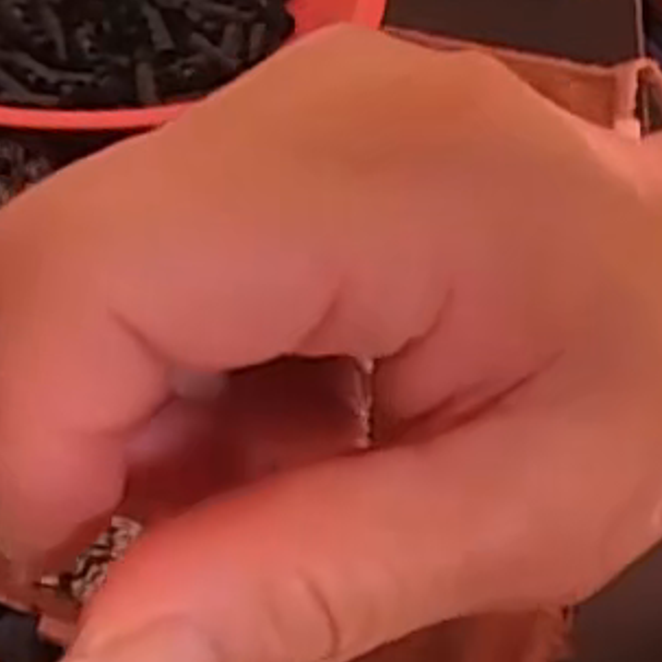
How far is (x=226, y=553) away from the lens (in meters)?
0.136

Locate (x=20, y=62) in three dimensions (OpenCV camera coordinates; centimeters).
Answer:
(-9.4, -8.2, 37.2)

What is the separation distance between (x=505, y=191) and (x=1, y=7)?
0.304 m

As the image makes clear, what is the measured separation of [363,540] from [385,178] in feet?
0.132

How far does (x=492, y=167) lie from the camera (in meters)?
0.131

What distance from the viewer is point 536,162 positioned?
5.26 inches

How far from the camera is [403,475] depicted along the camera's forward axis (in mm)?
143

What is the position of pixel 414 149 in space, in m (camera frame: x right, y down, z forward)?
(0.008, -0.018, 0.129)

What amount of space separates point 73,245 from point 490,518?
0.055 m

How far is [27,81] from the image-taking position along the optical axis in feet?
1.196

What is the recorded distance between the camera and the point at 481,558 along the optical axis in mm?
140

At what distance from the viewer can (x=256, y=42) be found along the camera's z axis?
0.425 m

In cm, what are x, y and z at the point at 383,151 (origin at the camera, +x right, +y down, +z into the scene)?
(0.5, -1.8, 12.8)

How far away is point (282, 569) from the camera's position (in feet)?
0.445

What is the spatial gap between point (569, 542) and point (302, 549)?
0.031 meters

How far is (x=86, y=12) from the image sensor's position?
0.402 metres
